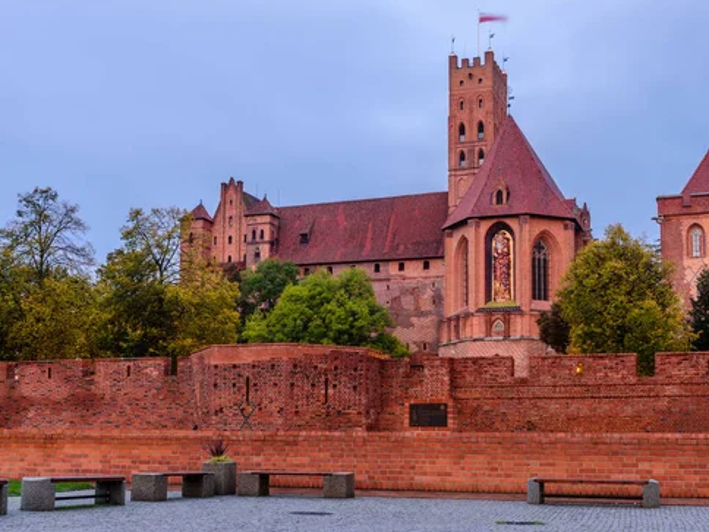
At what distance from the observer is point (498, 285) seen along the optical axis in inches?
2568

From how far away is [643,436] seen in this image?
19649mm

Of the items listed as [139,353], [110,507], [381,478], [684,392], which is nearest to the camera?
[110,507]

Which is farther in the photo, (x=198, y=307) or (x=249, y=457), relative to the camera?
(x=198, y=307)

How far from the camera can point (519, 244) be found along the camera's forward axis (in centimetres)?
6450

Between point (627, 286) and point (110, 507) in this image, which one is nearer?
point (110, 507)

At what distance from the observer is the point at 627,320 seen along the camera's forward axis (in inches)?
1608

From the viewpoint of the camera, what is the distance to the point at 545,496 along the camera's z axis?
61.4 feet

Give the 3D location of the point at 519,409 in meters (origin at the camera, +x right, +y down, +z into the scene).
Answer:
(4.22, 3.68, 28.27)

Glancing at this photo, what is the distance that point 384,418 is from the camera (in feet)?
87.0

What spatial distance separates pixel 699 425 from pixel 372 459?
911 cm

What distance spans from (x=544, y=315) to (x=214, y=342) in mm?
21901

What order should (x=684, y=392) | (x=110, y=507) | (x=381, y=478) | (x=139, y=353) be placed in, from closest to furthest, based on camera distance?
(x=110, y=507)
(x=381, y=478)
(x=684, y=392)
(x=139, y=353)

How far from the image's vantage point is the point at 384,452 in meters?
21.0

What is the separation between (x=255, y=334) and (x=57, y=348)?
22.6 meters

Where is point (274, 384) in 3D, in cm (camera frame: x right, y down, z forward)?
(-177, 264, 2468)

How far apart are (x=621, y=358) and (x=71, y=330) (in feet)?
73.7

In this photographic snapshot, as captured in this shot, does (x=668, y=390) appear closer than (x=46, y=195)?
Yes

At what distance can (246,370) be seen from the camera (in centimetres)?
2498

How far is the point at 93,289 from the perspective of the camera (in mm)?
45673

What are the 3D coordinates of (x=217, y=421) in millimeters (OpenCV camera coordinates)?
(-3084, 3499, 25047)

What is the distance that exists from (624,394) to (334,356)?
734cm

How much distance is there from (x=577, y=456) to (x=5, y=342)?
27468 millimetres
